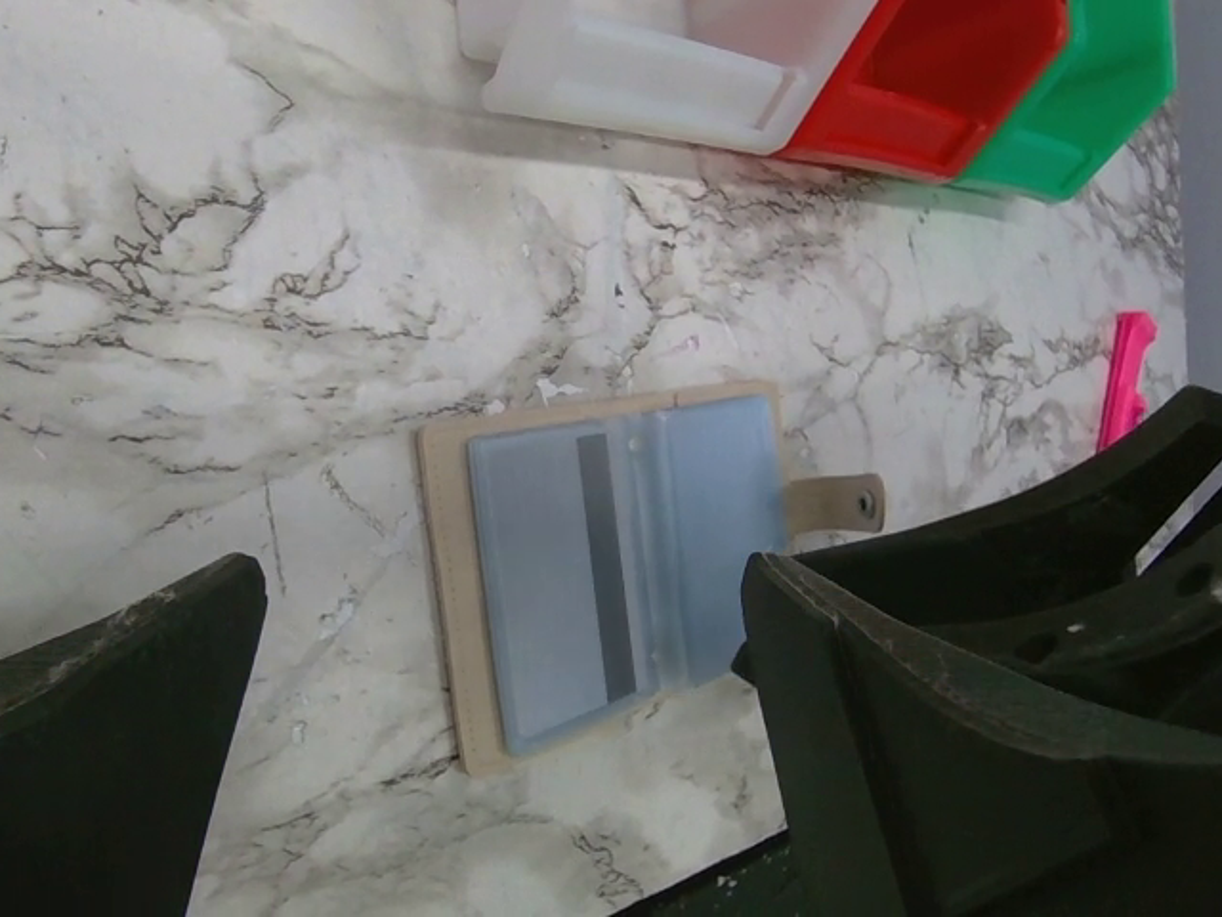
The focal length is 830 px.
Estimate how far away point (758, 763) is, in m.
0.322
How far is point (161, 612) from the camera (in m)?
0.110
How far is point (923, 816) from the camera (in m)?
0.083
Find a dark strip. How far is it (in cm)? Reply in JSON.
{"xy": [590, 444], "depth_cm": 26.2}
